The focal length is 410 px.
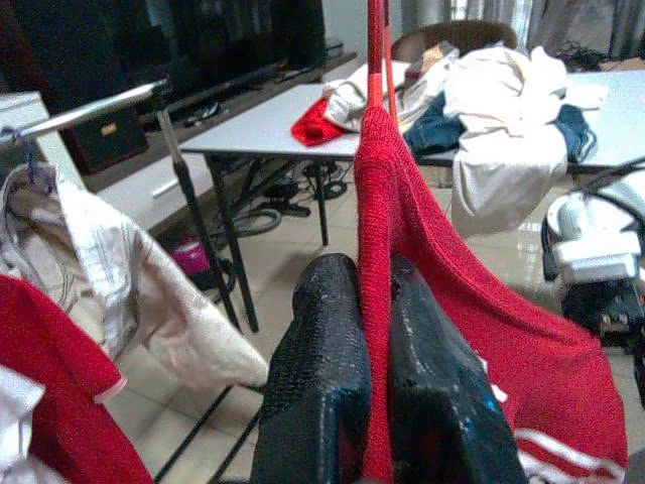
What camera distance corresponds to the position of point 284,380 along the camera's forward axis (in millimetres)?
63

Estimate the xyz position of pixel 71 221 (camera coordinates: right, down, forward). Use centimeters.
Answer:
(-37.3, -3.7, 59.2)

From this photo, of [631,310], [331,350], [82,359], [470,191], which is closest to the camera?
[331,350]

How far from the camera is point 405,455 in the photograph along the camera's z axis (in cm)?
6.1

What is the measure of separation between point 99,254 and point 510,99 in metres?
0.786

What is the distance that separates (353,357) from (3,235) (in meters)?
0.779

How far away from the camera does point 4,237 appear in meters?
0.645

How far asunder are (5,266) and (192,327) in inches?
12.15

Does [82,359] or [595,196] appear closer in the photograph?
[595,196]

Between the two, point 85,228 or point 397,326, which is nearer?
point 397,326

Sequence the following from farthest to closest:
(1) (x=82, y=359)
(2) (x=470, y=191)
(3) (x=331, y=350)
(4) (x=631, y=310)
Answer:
(2) (x=470, y=191) → (1) (x=82, y=359) → (4) (x=631, y=310) → (3) (x=331, y=350)

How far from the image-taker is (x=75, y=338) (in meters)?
0.559

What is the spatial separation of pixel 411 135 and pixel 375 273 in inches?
31.65

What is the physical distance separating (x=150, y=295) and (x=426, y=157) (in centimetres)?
58.2

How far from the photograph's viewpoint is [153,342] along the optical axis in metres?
0.787

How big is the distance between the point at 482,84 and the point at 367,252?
870mm

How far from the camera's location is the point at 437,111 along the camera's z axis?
2.718ft

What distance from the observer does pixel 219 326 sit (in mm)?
739

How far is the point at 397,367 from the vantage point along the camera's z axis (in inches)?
2.38

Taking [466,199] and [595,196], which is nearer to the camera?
[595,196]

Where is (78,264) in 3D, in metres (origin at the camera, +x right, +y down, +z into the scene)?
(-0.416, 0.030, 0.680)

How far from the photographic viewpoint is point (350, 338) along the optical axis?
64mm

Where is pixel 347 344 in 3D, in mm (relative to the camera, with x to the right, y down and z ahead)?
(3, 15, 62)
